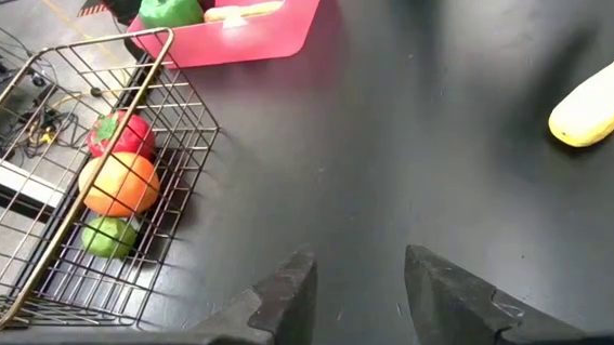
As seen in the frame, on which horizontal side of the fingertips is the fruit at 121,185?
left
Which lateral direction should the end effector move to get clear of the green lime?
right
